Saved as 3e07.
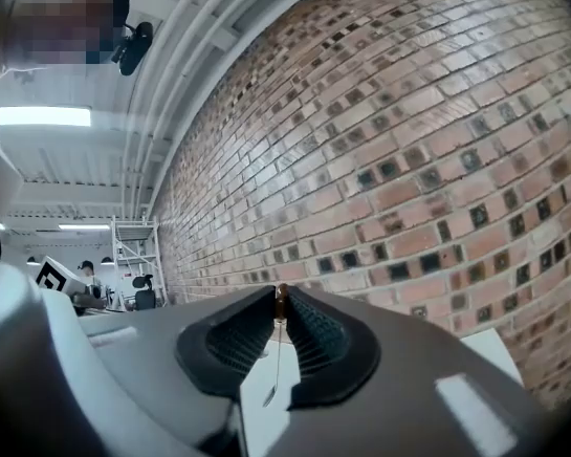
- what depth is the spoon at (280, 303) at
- 10.9 cm.
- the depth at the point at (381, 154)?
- 33.2 cm.
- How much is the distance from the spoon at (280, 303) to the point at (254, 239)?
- 54.0 cm.
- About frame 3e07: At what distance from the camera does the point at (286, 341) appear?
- 56.8 cm.
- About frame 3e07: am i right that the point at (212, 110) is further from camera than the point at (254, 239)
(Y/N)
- Y.
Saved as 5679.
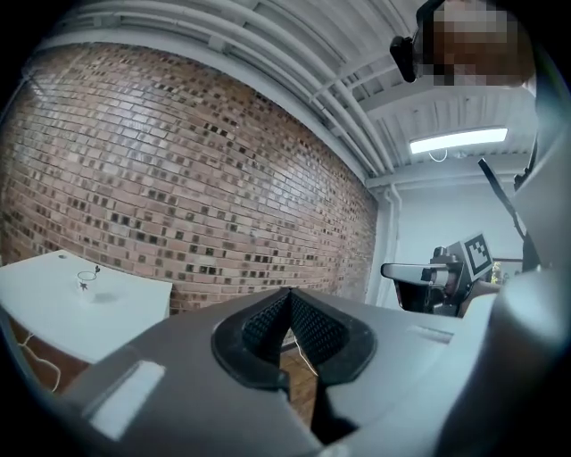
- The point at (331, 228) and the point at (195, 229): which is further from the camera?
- The point at (331, 228).
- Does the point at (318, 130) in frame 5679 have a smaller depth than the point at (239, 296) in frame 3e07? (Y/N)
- N.
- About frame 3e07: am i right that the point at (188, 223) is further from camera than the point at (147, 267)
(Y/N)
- N.
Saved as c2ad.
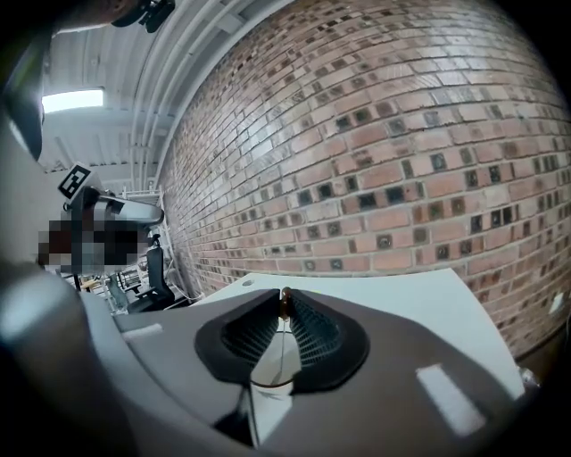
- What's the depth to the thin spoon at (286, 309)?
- 10.0 cm.
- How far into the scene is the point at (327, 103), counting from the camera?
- 33.5 cm.
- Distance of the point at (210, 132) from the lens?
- 70.5 cm.
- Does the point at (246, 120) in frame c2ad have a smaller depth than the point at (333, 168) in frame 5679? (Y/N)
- Y.
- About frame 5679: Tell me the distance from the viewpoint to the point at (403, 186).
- 177.6 cm.
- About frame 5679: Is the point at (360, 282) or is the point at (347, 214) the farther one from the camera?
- The point at (360, 282).
